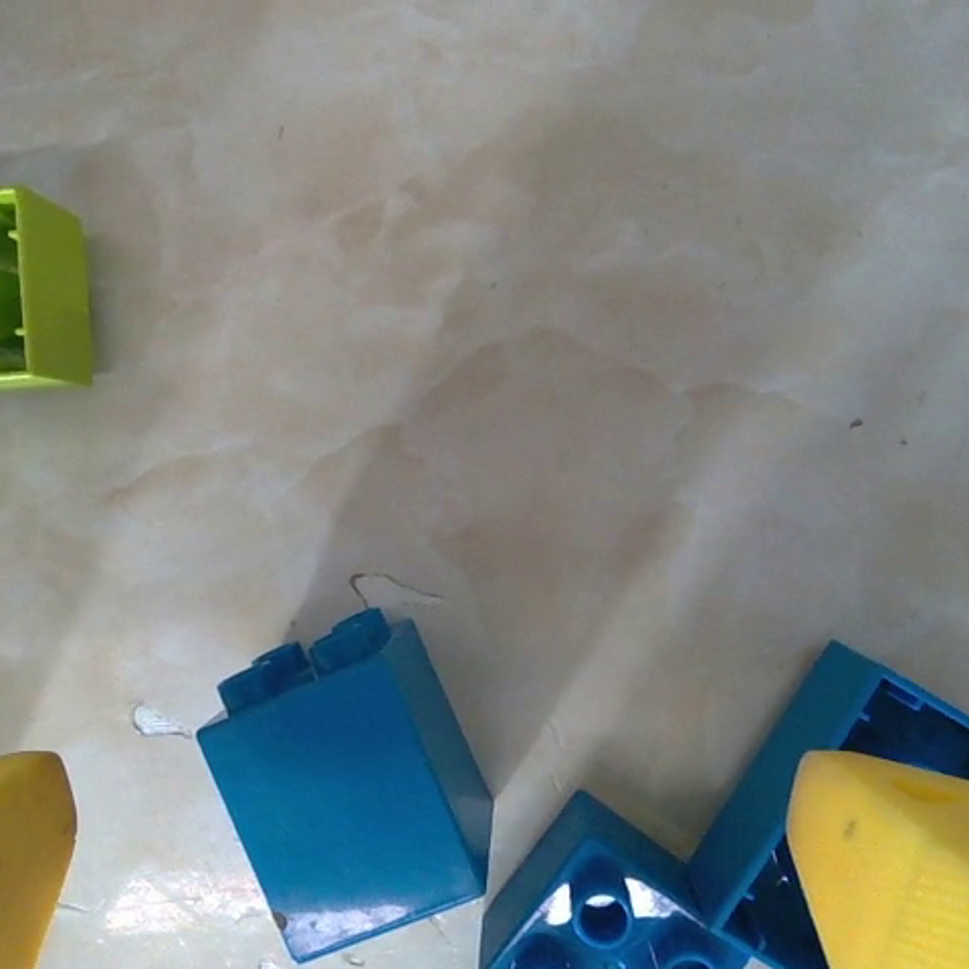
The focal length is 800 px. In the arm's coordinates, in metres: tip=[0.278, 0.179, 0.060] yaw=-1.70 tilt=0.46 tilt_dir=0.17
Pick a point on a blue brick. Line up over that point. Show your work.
Blue brick: at (600, 897)
Spot straight below the gripper: (472, 682)
Gap right in the image ≈ 0.022 m
Gap up in the image ≈ -0.028 m
Image right, in the arm's axes = (cos(yaw), sin(yaw)) = (cos(-1.70), sin(-1.70)) = (-0.129, -0.992)
Image up, in the arm's axes = (-sin(yaw), cos(yaw)) = (0.992, -0.129)
Move = gap right × image right + gap up × image up = 0.022 × (-0.129, -0.992) + (-0.028) × (0.992, -0.129) = (-0.031, -0.018) m
Goal = tip + move = (0.278, 0.179) + (-0.031, -0.018) = (0.247, 0.161) m
Length of the move = √((-0.031)² + (-0.018)²) = 0.036 m
Already lined up (within 0.02 m)? 0.036 ≥ 0.02, so no
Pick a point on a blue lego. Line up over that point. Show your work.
Blue lego: at (340, 758)
Spot straight below the gripper: (472, 682)
Gap right in the image ≈ -0.017 m
Gap up in the image ≈ -0.004 m
Image right, in the arm's axes = (cos(yaw), sin(yaw)) = (cos(-1.70), sin(-1.70)) = (-0.129, -0.992)
Image up, in the arm's axes = (-sin(yaw), cos(yaw)) = (0.992, -0.129)
Move = gap right × image right + gap up × image up = -0.017 × (-0.129, -0.992) + (-0.004) × (0.992, -0.129) = (-0.002, 0.017) m
Goal = tip + move = (0.278, 0.179) + (-0.002, 0.017) = (0.276, 0.196) m
Length of the move = √((-0.002)² + 0.017²) = 0.017 m
Already lined up (within 0.02 m)? 0.017 < 0.02, so yes
